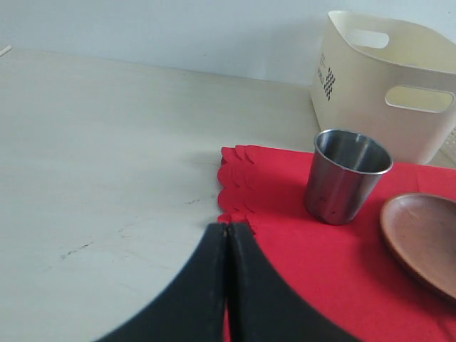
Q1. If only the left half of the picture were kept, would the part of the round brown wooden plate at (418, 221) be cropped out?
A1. yes

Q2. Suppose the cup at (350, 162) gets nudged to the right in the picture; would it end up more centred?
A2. no

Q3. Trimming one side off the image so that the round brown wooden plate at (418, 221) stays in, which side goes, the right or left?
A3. left

